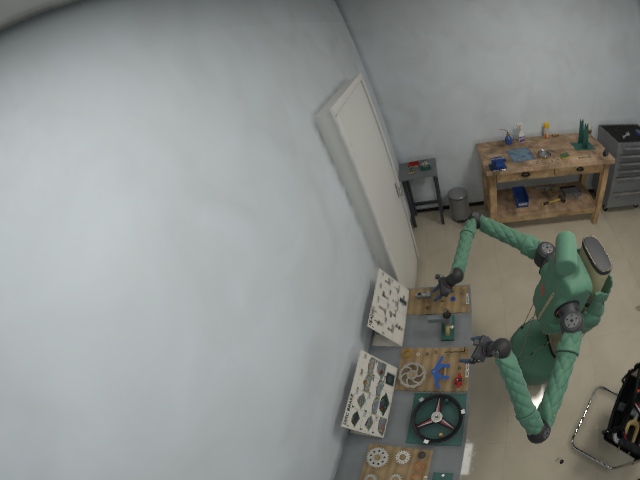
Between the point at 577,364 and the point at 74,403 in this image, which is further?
the point at 577,364

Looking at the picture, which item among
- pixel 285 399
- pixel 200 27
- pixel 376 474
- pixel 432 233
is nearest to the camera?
pixel 200 27

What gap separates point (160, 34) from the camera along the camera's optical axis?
1.756 ft

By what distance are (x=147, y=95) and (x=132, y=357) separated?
608 millimetres

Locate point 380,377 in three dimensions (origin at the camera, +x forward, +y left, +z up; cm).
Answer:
(135.6, -32.8, -74.5)

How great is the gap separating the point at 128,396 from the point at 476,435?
2.185 meters

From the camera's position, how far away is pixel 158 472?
0.414m

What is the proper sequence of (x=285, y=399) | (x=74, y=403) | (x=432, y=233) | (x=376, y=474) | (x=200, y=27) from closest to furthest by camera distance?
(x=74, y=403), (x=200, y=27), (x=285, y=399), (x=376, y=474), (x=432, y=233)

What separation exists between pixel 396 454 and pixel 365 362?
541 mm

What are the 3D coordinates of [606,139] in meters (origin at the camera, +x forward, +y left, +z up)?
(1.698, -3.088, 1.083)

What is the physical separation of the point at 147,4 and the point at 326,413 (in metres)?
1.696

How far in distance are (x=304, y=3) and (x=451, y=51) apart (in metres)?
1.533

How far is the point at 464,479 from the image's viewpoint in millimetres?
1255

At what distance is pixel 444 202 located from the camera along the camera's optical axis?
330.5 centimetres

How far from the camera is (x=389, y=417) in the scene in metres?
1.257

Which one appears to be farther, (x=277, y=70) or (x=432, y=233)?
(x=432, y=233)

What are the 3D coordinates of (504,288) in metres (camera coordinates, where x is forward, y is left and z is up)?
(2.235, -1.770, -0.465)

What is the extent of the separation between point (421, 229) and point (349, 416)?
2618mm

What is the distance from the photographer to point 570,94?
69.62 inches

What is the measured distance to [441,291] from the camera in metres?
1.480

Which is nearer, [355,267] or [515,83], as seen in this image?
[355,267]

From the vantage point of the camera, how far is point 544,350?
1486 millimetres

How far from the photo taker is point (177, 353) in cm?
56.0
